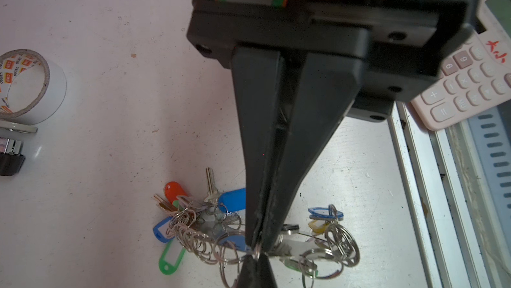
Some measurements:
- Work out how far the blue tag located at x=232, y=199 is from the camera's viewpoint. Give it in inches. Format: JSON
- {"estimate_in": 10}
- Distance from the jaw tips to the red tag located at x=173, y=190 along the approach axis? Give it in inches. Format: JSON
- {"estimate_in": 6}
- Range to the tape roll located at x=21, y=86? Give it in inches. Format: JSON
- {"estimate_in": 12}
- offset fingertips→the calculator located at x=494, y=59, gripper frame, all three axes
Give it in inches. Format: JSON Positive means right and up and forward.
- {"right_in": 11, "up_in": 2, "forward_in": 8}
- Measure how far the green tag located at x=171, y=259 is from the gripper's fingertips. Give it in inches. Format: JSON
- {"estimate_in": 8}
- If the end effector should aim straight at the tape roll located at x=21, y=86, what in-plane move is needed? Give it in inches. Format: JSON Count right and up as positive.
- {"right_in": -13, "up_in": 1}
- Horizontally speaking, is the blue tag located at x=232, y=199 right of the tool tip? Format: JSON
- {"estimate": false}
